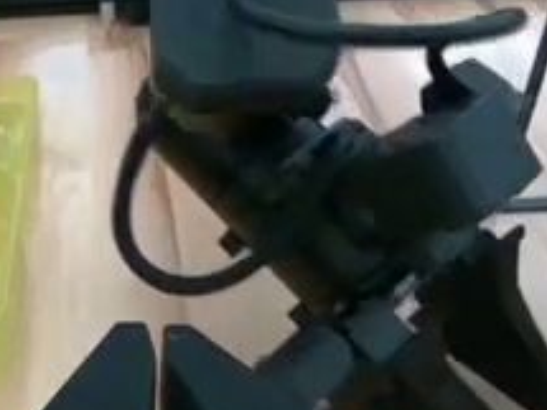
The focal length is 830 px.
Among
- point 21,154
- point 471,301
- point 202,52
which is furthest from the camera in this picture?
point 21,154

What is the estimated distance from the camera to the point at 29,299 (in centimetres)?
40.4

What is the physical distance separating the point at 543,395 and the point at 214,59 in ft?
0.62

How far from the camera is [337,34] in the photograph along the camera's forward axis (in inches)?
10.22

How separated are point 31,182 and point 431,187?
0.935 feet

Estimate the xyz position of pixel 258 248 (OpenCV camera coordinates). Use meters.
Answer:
(-0.007, 0.017, 0.323)

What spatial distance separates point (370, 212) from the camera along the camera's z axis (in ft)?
0.99

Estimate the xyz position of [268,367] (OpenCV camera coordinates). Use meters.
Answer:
(-0.003, 0.052, 0.272)

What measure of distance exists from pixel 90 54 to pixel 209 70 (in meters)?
0.41

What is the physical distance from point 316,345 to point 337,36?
97mm

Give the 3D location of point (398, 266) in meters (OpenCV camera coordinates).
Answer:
(0.042, 0.022, 0.315)

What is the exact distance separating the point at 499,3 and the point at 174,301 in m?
0.46

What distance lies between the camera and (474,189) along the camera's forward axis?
27.9cm

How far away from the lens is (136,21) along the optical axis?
0.69 meters

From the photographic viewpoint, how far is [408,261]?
315mm

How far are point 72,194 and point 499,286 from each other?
9.83 inches

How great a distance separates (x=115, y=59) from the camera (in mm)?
630

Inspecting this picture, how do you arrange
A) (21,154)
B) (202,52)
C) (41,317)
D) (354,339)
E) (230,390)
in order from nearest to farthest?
1. (230,390)
2. (202,52)
3. (354,339)
4. (41,317)
5. (21,154)

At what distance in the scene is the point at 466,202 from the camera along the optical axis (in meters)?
0.28

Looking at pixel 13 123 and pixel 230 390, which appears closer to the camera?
pixel 230 390

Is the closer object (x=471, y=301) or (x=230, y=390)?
(x=230, y=390)

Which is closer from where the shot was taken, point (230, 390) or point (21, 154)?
point (230, 390)

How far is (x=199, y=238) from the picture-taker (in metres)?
0.46
